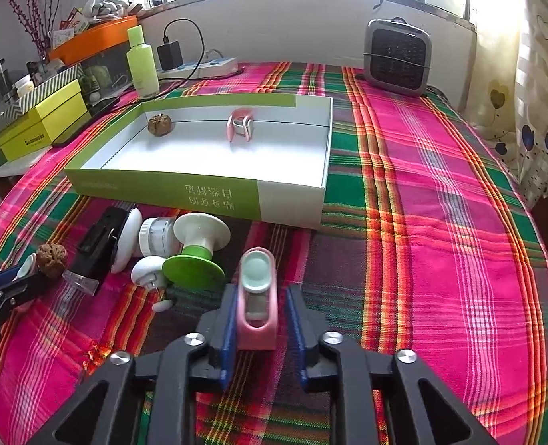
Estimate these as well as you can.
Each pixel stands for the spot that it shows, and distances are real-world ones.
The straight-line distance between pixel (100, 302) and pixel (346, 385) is 15.0 cm.
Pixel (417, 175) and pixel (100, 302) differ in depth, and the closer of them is pixel (100, 302).
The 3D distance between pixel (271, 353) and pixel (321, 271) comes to 5.5 cm.
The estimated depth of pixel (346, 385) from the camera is 5.5 cm.
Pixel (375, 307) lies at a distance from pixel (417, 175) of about 13.7 cm.
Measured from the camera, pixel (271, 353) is 10.9 cm away.
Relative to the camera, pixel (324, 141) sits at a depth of 22.8 cm.
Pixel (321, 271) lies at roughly 13.9 cm from the camera.
